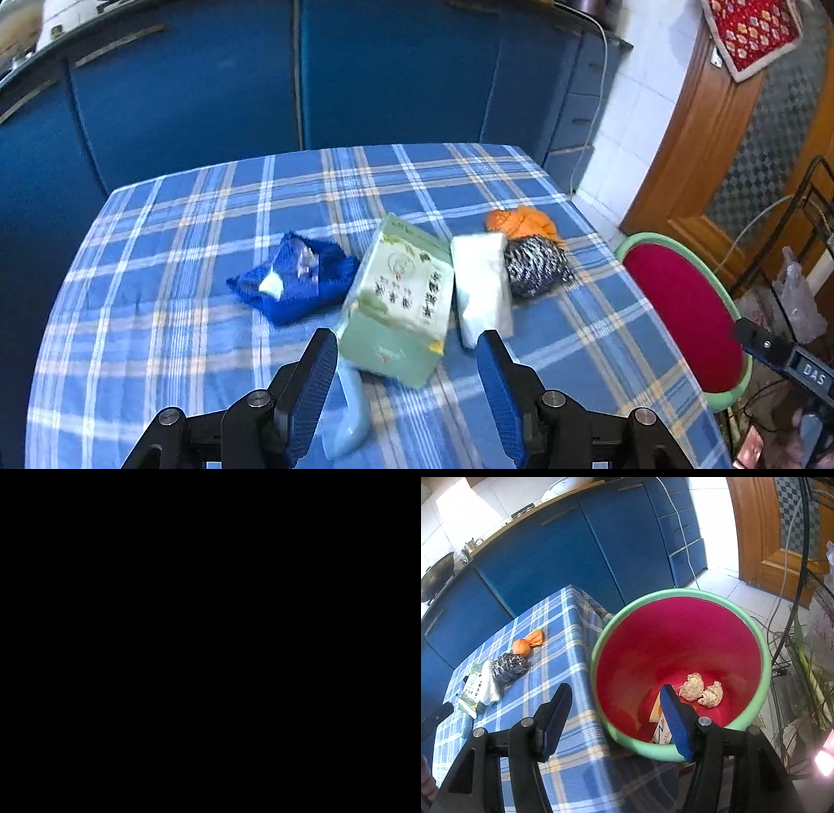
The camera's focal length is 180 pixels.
what is distance of the red bin seen at x=677, y=635 to the camera
I need it in inches. Answer in a sentence. Answer: The photo places the red bin seen at x=677, y=635 at a depth of 13.1 inches.
Give the 3D distance separating pixel x=507, y=671 and pixel x=566, y=680. I need it in inches. Answer in a sentence. Answer: A string stretched from pixel x=507, y=671 to pixel x=566, y=680 would measure 4.3 inches.
Check whether the distance from the camera to pixel x=516, y=568 is below 30 inches. (yes/no) Answer: yes
Between the medicine box seen at x=660, y=732 and the red bin seen at x=677, y=635, what's the distance? I need it in inches. Answer in a sentence. Answer: The direct distance between the medicine box seen at x=660, y=732 and the red bin seen at x=677, y=635 works out to 8.0 inches.
